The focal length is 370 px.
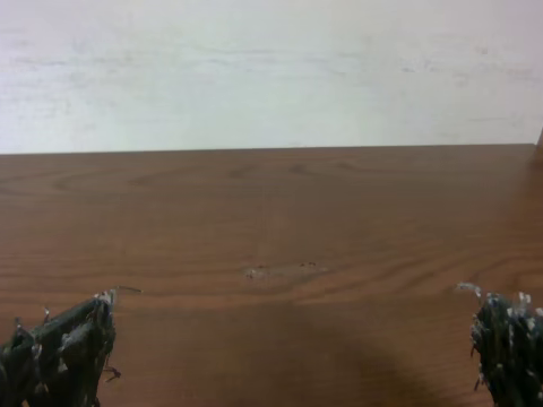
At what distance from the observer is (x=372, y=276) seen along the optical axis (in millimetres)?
361

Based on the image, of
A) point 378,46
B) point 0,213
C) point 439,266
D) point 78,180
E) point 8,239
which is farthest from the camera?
point 378,46

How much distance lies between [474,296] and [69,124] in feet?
1.987

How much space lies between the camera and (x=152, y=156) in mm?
600

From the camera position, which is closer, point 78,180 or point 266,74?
point 78,180

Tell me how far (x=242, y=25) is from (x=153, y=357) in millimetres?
456

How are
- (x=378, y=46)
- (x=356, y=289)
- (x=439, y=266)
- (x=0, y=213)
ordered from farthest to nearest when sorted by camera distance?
1. (x=378, y=46)
2. (x=0, y=213)
3. (x=439, y=266)
4. (x=356, y=289)

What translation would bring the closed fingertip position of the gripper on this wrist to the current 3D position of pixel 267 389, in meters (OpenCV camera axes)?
(-0.006, 0.098, 0.165)

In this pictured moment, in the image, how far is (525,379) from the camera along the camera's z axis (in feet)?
0.258

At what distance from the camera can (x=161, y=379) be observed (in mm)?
268

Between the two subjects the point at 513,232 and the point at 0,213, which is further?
the point at 0,213

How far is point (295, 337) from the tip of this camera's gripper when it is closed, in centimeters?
21.7

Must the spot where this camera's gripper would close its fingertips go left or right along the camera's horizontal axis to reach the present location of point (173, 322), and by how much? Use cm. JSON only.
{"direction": "left", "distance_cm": 8.5}

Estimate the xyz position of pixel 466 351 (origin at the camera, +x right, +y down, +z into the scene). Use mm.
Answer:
(156, 118, 286)

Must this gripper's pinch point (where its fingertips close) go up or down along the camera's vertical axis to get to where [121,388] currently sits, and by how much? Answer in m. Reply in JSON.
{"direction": "down", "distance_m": 0.096}

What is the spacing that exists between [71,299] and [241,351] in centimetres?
16.6

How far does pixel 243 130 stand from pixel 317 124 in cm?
12.5

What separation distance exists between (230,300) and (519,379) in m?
0.275

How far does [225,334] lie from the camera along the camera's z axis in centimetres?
30.2

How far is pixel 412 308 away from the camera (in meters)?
0.324

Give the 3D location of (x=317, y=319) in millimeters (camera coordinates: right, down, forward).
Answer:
(40, 100, 314)

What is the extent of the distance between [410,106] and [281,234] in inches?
14.24

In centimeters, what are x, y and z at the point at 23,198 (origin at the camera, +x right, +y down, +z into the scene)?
(-32.3, -0.7, 48.6)

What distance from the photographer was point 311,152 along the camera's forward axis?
621mm

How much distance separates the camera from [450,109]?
2.052 ft

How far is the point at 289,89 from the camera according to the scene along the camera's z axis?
0.587 metres

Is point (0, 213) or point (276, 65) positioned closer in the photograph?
point (0, 213)
